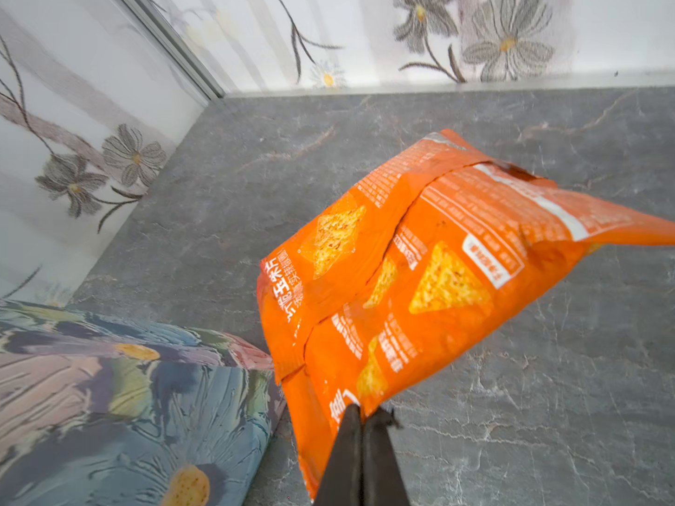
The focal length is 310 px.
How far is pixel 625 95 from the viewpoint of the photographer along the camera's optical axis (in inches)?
11.25

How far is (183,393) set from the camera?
0.209 meters

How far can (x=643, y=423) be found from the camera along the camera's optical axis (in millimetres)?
193

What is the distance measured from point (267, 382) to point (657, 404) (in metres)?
0.283

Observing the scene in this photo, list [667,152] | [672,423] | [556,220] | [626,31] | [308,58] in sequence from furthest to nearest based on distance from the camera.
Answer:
[308,58] → [626,31] → [667,152] → [672,423] → [556,220]

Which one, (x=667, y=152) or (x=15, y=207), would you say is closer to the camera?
(x=667, y=152)

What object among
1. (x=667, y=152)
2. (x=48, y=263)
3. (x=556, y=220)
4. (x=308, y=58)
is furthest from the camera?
(x=48, y=263)

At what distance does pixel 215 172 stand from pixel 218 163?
0.057 feet

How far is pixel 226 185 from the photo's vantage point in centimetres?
51.9

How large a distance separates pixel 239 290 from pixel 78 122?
437 millimetres

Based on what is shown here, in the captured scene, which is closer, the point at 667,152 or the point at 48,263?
the point at 667,152

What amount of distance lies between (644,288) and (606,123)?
6.29 inches

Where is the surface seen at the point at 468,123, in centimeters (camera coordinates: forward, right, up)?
(35.7, 15.6, 14.4)

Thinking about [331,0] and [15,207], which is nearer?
[331,0]

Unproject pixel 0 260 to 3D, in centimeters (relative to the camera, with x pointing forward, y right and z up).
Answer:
(53.3, -52.2, -1.0)

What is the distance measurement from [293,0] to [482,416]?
0.528m

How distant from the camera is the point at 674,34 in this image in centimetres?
27.1

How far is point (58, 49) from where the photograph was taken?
525 mm

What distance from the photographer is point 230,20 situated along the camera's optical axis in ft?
1.735

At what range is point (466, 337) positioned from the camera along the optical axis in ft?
0.276

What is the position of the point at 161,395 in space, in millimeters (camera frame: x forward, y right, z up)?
(197, -103, -79)

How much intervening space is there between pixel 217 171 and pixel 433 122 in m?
0.363

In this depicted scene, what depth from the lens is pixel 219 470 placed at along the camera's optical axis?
8.63 inches
